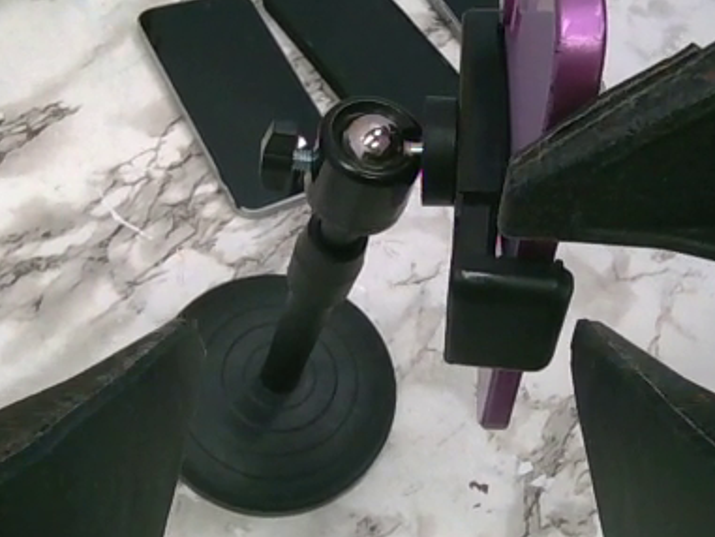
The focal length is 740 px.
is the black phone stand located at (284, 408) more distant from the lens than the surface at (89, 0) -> no
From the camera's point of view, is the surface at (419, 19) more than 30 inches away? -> no
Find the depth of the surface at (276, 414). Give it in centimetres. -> Roughly 32.6 centimetres from the viewpoint.
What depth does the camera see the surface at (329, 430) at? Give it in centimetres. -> 33.0 centimetres, roughly.
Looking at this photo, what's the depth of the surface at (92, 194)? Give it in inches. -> About 14.9 inches.
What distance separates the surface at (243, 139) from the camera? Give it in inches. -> Approximately 15.8 inches.
